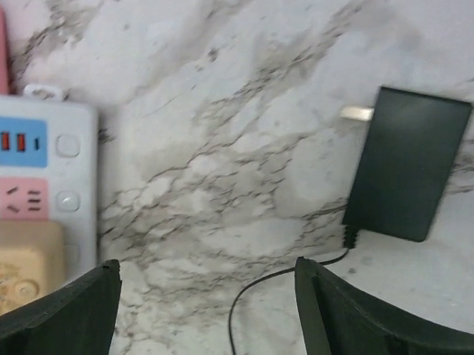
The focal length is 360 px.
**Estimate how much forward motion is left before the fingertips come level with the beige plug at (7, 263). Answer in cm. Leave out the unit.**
3.8

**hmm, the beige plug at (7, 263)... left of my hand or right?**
left

